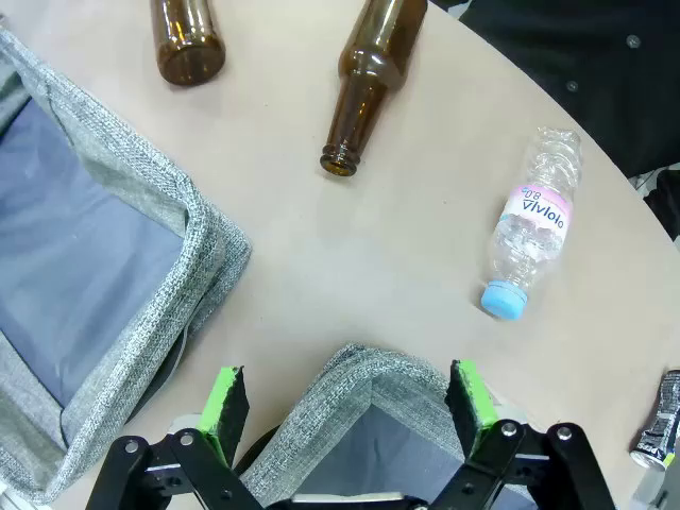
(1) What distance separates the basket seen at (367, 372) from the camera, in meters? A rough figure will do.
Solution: Around 0.18 meters.
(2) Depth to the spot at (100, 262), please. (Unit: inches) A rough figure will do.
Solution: Around 10 inches.
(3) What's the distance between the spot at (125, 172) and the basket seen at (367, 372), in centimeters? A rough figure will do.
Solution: Around 16 centimeters.
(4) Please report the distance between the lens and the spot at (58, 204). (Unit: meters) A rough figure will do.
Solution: Around 0.24 meters.
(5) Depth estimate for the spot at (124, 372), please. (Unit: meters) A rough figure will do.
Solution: Around 0.15 meters.
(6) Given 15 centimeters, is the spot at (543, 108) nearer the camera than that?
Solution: No.
